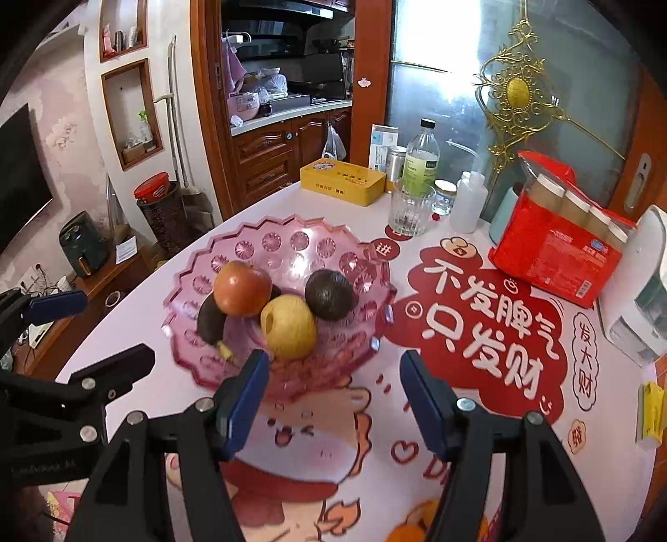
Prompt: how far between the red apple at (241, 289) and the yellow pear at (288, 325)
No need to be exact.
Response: 3in.

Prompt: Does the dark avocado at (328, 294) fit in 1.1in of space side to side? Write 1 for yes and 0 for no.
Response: 0

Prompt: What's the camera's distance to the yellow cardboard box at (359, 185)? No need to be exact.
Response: 20in.

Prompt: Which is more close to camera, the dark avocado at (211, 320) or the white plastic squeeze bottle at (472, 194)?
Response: The dark avocado.

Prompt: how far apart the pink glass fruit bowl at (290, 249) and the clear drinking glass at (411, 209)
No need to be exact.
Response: 9in.

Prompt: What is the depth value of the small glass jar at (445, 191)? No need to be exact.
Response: 19in.

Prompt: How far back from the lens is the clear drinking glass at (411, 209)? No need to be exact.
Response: 17in.

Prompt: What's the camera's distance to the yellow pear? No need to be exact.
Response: 10in.

